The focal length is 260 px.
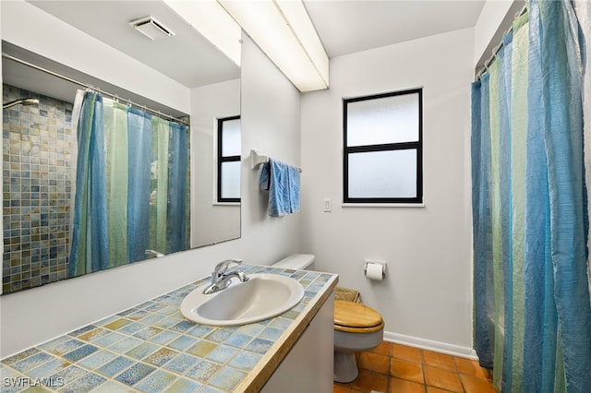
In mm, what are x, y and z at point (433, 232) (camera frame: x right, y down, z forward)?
(1066, 282, 1990)

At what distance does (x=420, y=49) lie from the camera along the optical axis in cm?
203

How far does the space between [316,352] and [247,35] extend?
174 centimetres

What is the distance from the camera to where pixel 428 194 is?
2.01 metres

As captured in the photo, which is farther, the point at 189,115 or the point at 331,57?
the point at 331,57

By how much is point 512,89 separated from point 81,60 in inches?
65.4

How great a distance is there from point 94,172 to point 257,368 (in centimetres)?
72

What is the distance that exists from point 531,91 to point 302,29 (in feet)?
4.12

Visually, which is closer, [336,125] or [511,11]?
[511,11]

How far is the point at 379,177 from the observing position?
222 centimetres

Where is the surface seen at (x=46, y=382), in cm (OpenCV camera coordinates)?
(-52, 39, 54)

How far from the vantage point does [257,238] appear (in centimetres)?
171

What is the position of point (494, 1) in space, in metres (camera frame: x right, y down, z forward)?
(1.15, -1.13, 1.49)

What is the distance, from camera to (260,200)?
1.76 meters

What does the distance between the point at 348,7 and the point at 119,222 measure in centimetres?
185

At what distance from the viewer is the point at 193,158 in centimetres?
116

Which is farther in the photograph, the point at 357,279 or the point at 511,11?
the point at 357,279

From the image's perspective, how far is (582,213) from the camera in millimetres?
804

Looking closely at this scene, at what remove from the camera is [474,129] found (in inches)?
69.6

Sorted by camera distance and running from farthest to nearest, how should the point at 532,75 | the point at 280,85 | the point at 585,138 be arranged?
the point at 280,85, the point at 532,75, the point at 585,138

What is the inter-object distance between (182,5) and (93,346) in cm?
125

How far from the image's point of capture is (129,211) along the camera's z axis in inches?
34.9

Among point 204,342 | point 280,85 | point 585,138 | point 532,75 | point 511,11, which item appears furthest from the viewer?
point 280,85
